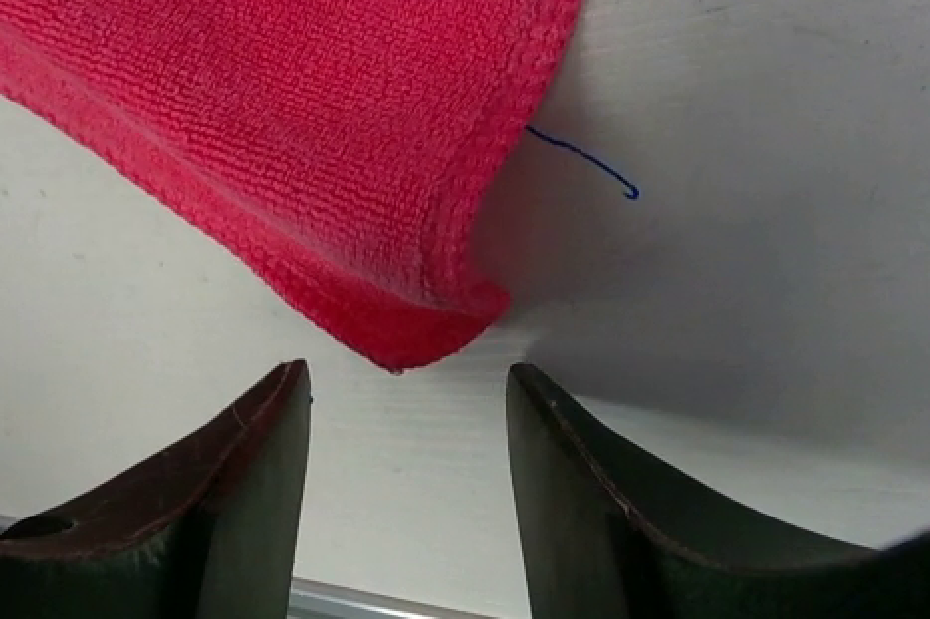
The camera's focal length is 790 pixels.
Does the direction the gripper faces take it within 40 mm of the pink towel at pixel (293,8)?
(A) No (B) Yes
(A)

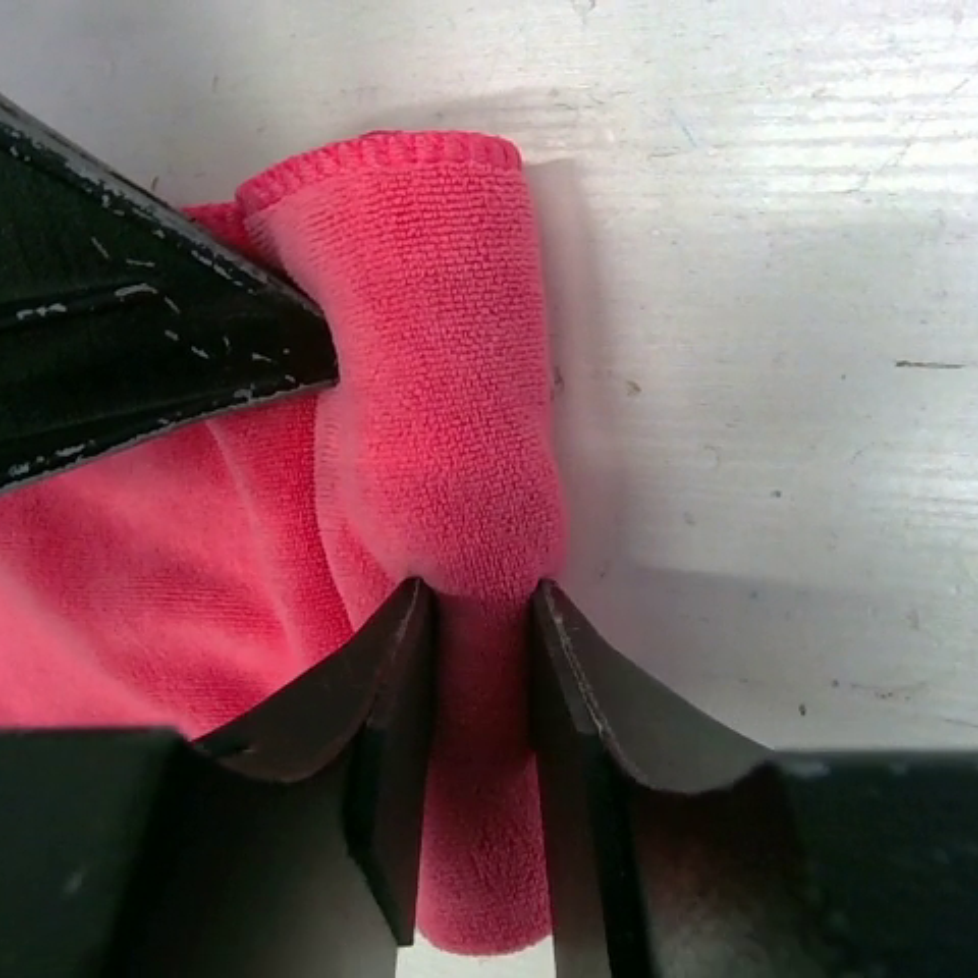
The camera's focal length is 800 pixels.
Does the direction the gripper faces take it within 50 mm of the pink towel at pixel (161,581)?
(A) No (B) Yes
(A)

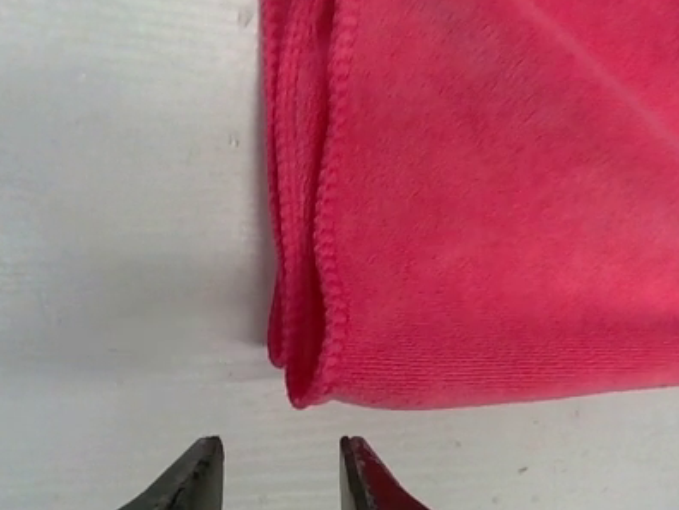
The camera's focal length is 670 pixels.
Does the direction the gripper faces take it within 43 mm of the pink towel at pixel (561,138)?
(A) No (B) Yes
(A)

